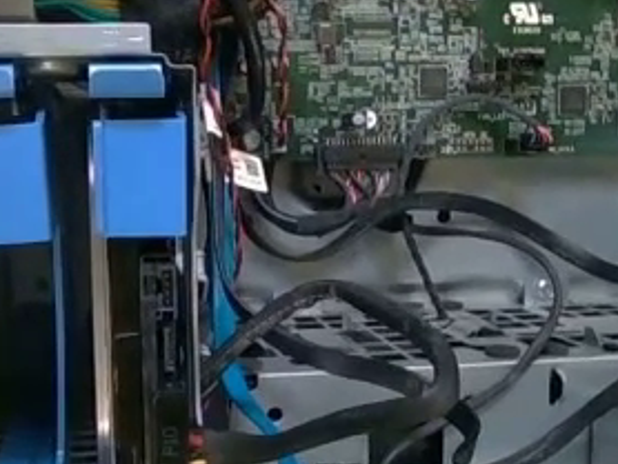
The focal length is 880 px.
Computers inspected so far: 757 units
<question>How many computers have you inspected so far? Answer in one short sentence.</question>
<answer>I have inspected 757 units so far.</answer>
<question>What's the z-distance of the spot at (385, 212) from the camera in inches?</question>
<answer>13</answer>
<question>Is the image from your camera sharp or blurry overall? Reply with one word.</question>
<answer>Blurry</answer>
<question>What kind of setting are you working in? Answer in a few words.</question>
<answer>Inside an opened computer case</answer>
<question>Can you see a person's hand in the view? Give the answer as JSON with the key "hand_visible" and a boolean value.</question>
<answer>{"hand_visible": false}</answer>
<question>Of the two, the spot at (394, 449) and the point at (147, 334), which is closest to the camera?</question>
<answer>point at (147, 334)</answer>
<question>Which is nearer in depth, the spot at (372, 327) or the spot at (54, 134)?</question>
<answer>spot at (54, 134)</answer>
<question>How much extra depth does the spot at (312, 47) have over the spot at (12, 227) in inches?</question>
<answer>6</answer>
